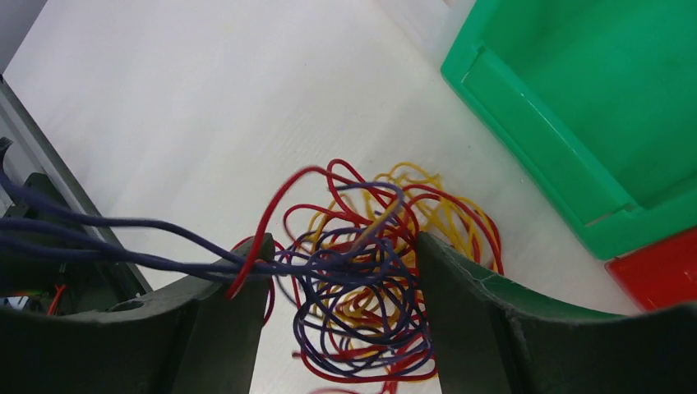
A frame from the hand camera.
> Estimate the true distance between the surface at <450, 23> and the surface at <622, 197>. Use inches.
4.3 in
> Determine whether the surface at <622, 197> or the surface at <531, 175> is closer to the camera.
the surface at <622, 197>
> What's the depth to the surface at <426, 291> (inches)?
5.2 in
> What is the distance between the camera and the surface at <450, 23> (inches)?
6.8 in
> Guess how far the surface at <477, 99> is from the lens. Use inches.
7.0 in
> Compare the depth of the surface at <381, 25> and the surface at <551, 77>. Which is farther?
the surface at <381, 25>
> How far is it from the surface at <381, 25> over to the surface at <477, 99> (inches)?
4.2 in
